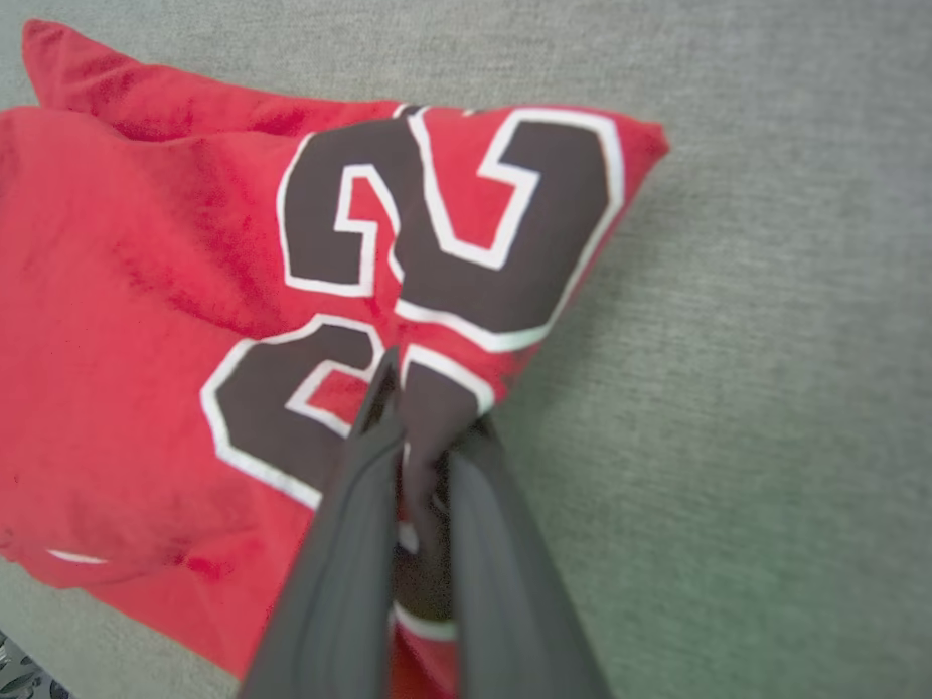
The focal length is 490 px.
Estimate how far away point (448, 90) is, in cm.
13.9
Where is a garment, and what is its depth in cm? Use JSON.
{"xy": [78, 307], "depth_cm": 12.6}
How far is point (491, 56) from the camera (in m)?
0.137
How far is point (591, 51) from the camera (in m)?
0.126
